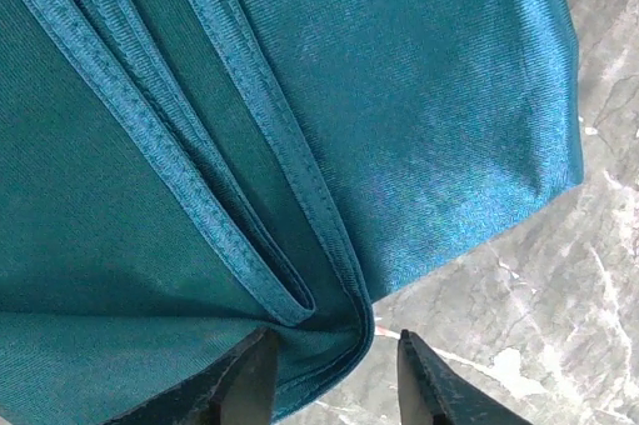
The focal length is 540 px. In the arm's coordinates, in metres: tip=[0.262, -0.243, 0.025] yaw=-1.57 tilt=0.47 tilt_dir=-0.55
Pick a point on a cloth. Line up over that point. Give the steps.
Cloth: at (161, 160)
Going straight down, the gripper lands at: (329, 323)
Error right in the image ≈ -0.038 m
Error up in the image ≈ 0.050 m
Image right, in the arm's axes = (cos(yaw), sin(yaw)) = (cos(-1.57), sin(-1.57)) = (0.001, -1.000)
Image up, in the arm's axes = (-sin(yaw), cos(yaw)) = (1.000, 0.001)
Move = error right × image right + error up × image up = -0.038 × (0.001, -1.000) + 0.050 × (1.000, 0.001) = (0.050, 0.038) m
Target = tip + move = (0.262, -0.243) + (0.050, 0.038) = (0.312, -0.205) m
Distance to move = √(0.050² + 0.038²) = 0.063 m
Lined up to begin with (within 0.02 m)? 0.063 ≥ 0.02, so no
